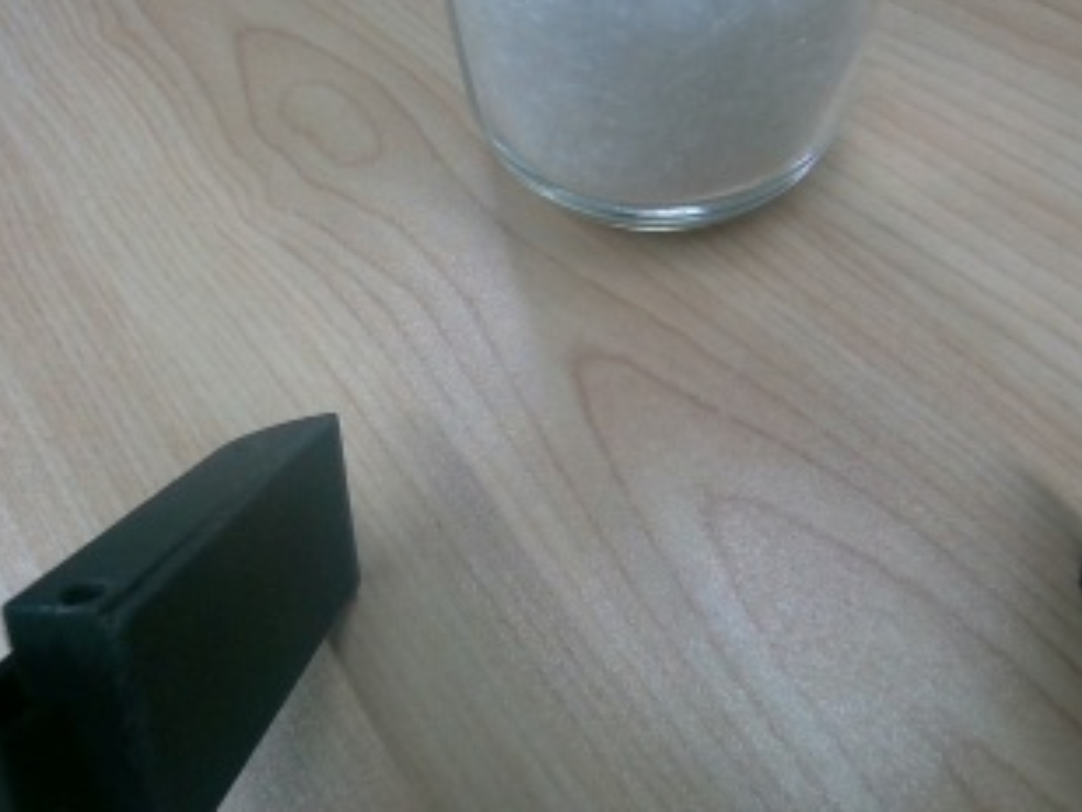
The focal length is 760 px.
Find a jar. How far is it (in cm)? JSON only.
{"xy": [660, 78], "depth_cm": 7.9}
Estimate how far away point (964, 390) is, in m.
0.098
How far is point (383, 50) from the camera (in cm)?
12.7
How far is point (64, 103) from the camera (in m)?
0.122
